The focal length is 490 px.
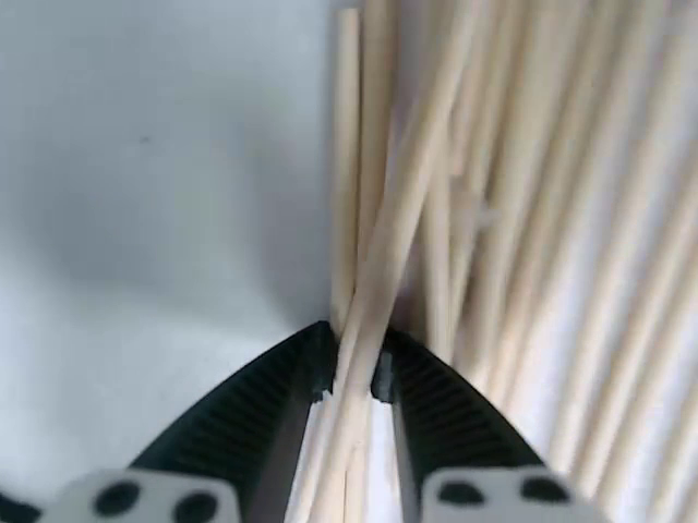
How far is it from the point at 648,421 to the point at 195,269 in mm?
137

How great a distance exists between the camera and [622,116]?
0.387 feet

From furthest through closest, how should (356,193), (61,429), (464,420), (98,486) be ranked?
(61,429), (356,193), (464,420), (98,486)

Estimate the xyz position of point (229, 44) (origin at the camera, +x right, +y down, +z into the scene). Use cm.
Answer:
(-2.9, -4.9, 11.1)

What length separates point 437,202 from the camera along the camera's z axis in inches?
4.70

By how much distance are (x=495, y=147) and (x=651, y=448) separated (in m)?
0.104

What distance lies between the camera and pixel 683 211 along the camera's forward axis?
0.125m

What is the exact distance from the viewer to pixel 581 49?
113mm

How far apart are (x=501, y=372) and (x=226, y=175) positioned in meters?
0.092

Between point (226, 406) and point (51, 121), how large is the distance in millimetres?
81

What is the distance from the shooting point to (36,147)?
0.120 meters

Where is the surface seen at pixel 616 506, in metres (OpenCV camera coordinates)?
(0.081, 0.077, 0.155)

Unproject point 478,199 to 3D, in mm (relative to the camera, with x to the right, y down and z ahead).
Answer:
(30, -16, 124)

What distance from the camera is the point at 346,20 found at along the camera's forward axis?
108mm

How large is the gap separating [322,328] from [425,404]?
3.8cm

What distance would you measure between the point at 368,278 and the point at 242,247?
0.035 metres

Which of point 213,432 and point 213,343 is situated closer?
point 213,432

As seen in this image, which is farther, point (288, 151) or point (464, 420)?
point (288, 151)

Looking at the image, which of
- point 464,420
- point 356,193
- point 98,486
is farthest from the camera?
point 356,193

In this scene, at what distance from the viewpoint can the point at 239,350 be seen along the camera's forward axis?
14.2 centimetres

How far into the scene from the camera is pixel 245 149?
0.120 m

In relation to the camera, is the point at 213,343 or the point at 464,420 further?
the point at 213,343

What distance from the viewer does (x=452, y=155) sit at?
119mm
